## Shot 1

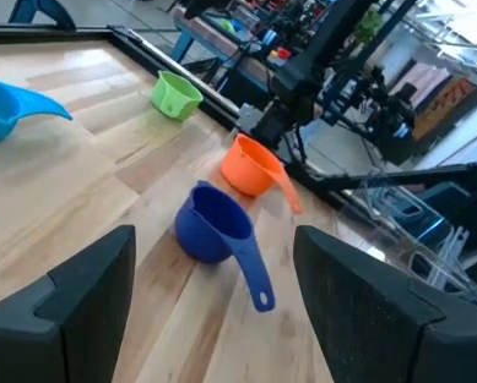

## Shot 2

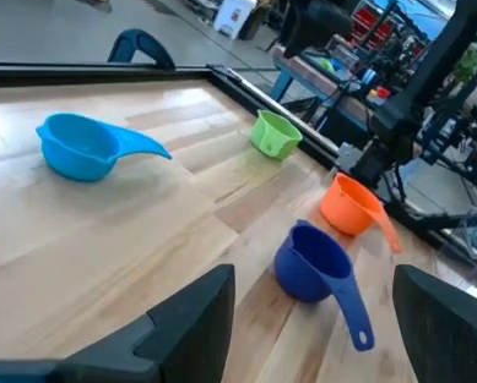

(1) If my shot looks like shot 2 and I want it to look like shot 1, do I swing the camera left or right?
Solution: right
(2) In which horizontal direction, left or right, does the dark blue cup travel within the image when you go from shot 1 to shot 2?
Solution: right
